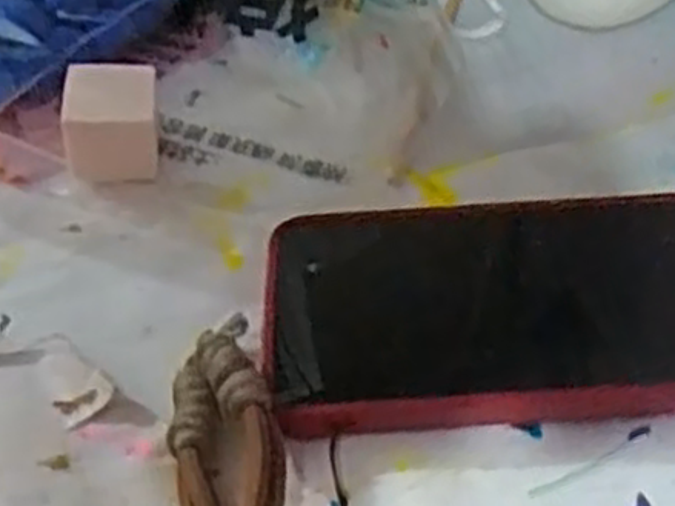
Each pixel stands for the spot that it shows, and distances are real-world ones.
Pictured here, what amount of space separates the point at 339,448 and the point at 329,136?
143 mm

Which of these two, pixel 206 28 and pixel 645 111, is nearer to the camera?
pixel 645 111

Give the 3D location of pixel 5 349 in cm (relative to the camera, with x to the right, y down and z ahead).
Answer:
(-10.1, 3.0, 34.1)

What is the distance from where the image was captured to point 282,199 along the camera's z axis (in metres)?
0.392

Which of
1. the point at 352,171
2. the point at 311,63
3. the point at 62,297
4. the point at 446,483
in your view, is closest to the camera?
the point at 446,483

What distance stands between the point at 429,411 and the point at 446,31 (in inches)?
7.67

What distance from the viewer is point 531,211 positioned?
357 mm

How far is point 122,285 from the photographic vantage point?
1.199 ft

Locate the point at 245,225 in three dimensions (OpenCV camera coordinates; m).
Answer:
(-0.032, -0.009, 0.381)

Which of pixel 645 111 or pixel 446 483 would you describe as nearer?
pixel 446 483

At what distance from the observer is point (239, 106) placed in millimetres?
428

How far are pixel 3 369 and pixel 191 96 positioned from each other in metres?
0.145

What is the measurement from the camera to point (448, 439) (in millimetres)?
309

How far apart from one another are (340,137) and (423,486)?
6.19 inches

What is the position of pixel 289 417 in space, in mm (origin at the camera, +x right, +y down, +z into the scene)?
(-13, 47, 308)

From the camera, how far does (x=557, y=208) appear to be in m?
0.356

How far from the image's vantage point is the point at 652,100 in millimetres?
410

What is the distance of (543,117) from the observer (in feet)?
1.340

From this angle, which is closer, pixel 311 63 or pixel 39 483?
pixel 39 483

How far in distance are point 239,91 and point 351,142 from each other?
5.5 cm

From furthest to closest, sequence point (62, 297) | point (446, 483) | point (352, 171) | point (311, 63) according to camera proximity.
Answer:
point (311, 63), point (352, 171), point (62, 297), point (446, 483)

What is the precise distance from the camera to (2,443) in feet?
1.051

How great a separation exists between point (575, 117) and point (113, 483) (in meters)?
0.215
